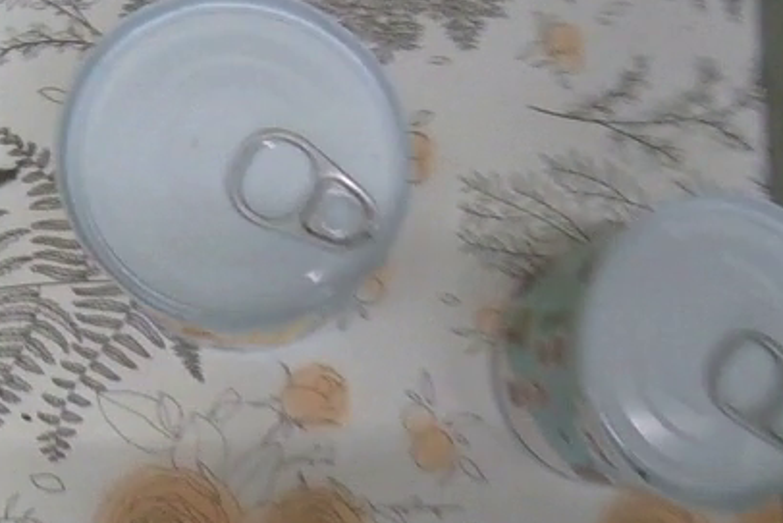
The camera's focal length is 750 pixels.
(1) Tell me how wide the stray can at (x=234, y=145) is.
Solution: The stray can at (x=234, y=145): about 2.9 inches.
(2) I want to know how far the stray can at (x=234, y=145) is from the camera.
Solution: It's roughly 6.3 inches from the lens.
